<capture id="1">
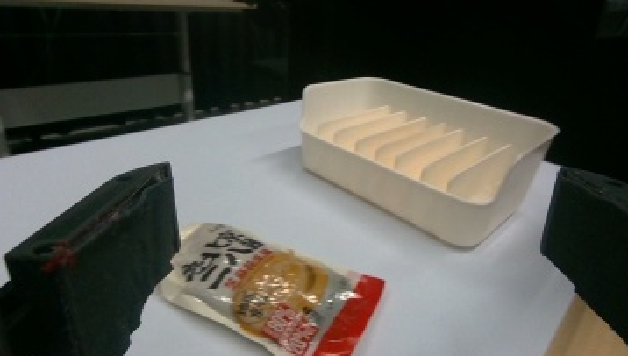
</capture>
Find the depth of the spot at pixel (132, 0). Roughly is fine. about 1.11 m
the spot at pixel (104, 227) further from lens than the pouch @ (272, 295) no
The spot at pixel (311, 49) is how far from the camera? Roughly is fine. about 1.55 m
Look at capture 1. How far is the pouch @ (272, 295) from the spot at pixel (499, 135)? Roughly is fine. about 0.29 m
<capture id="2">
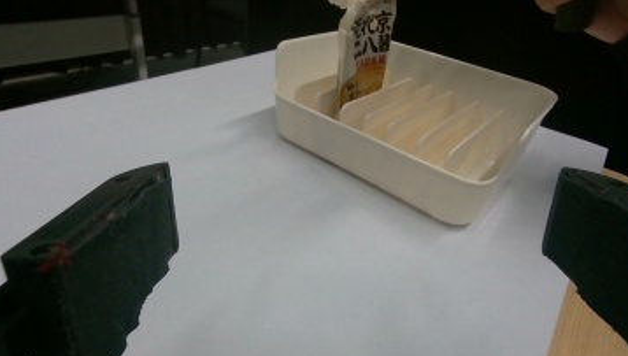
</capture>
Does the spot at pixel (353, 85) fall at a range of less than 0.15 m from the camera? no
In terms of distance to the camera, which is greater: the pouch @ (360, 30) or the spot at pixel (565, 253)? the pouch @ (360, 30)
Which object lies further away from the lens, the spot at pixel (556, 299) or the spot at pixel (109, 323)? the spot at pixel (556, 299)
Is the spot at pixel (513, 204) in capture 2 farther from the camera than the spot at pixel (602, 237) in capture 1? yes
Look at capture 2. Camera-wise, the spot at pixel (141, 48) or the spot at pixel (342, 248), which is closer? the spot at pixel (342, 248)
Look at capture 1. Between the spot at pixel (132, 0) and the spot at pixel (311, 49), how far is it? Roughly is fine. about 0.68 m
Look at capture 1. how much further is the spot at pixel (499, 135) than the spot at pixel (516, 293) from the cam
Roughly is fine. about 0.11 m
